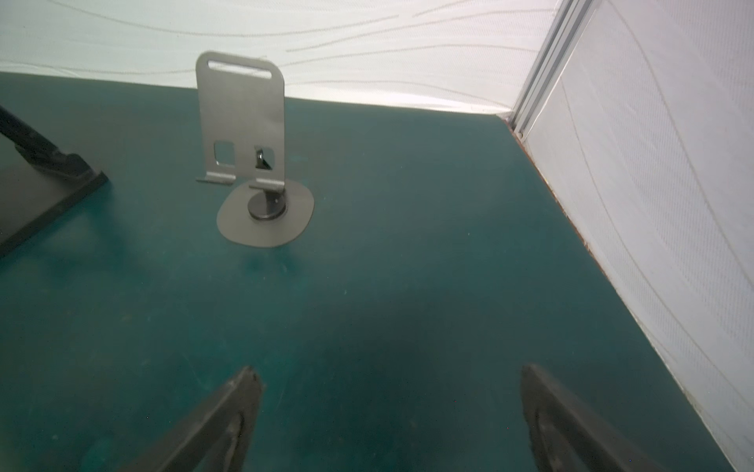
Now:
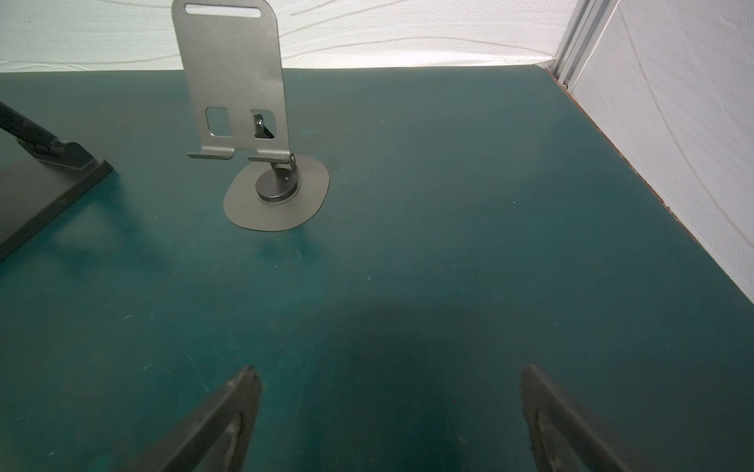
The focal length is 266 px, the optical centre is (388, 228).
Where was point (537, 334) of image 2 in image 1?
[477, 343]
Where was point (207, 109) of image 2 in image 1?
[216, 142]
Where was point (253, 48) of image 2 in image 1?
[262, 100]
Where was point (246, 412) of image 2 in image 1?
on the gripper
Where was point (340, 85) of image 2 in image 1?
[327, 117]
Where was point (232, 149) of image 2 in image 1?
[234, 176]
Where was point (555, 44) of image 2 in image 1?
[513, 99]
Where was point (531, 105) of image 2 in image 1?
[489, 151]
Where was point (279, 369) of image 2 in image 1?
[264, 367]
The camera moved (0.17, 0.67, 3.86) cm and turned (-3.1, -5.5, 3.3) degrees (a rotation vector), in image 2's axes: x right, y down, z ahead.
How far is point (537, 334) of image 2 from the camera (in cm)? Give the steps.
Same point in image 1: (477, 343)
Lens distortion: small
Corrected for the turn = (477, 343) rotated by (3.1, 5.5, -3.3) degrees = (510, 324)
Parallax in x = 510 - 537 = -27 px
Pixels from centre = 510 - 388 = 122 px
Depth = (focal length * move right - pixels from centre * move ahead) / parallax = (266 * 0.17 - 122 * 3.86) / (-27) = (45.22 - 470.92) / (-27) = -425.7 / (-27) = 15.8 cm
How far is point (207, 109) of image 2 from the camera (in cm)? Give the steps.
Same point in image 1: (216, 142)
Lens distortion: small
Corrected for the turn = (216, 142) rotated by (3.1, 5.5, -3.3) degrees = (243, 140)
Parallax in x = 243 - 207 = 36 px
Pixels from centre = 243 - 388 = -145 px
Depth = (focal length * move right - pixels from centre * move ahead) / parallax = (266 * 0.17 - (-145) * 3.86) / 36 = (45.22 - (-559.7)) / 36 = 604.92 / 36 = 16.8 cm
